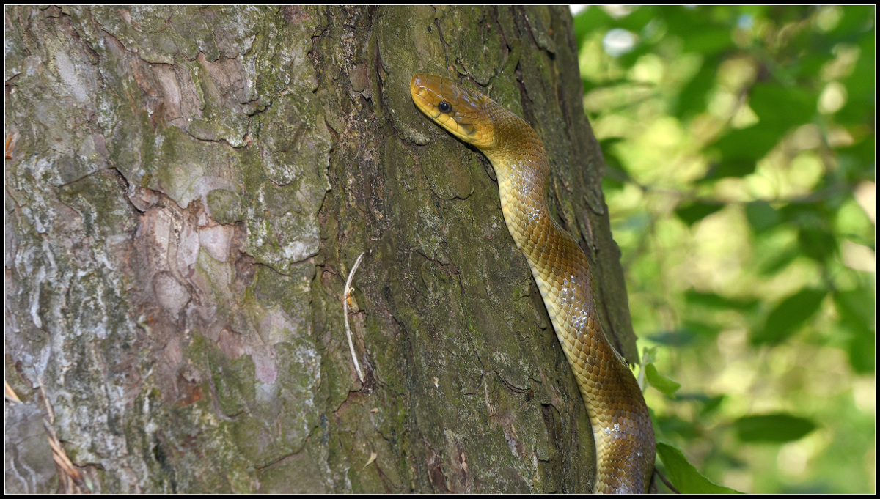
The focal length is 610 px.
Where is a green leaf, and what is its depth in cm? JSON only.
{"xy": [773, 428], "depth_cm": 40.1}
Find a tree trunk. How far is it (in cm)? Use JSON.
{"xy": [268, 239], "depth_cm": 24.4}
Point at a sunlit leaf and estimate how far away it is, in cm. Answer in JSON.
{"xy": [686, 473], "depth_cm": 30.5}
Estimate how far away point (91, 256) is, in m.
0.23
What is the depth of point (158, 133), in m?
0.24
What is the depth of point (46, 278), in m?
0.23
